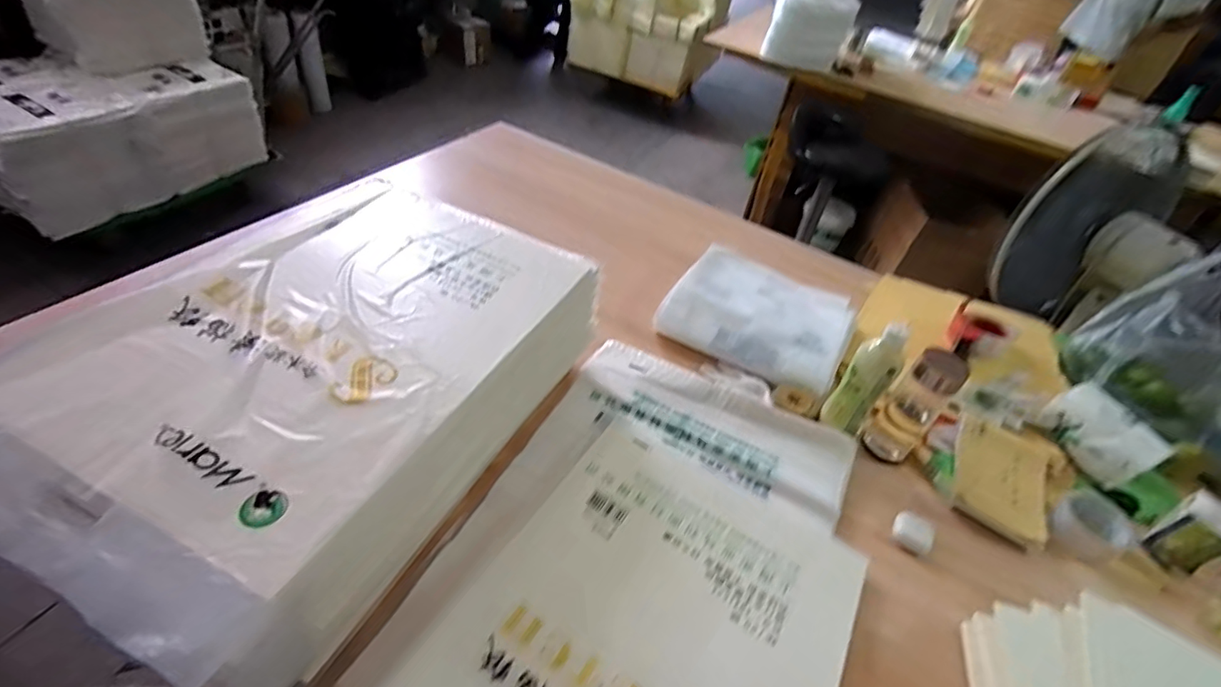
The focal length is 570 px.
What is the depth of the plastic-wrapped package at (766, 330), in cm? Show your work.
Edges: (673, 285), (843, 356)
Actual size ≈ 33.6 cm
Size in pixels = √((843 − 673)² + (356 − 285)²) = 184 px
Depth = focal length × actual size / size in pixels = 570 × 33.6 / 184 = 104.1 cm
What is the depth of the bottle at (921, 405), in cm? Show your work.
Edges: (952, 351), (874, 457)
Actual size ≈ 19.3 cm
Size in pixels = √((952 − 874)² + (457 − 351)²) = 132 px
Depth = focal length × actual size / size in pixels = 570 × 19.3 / 132 = 83.3 cm
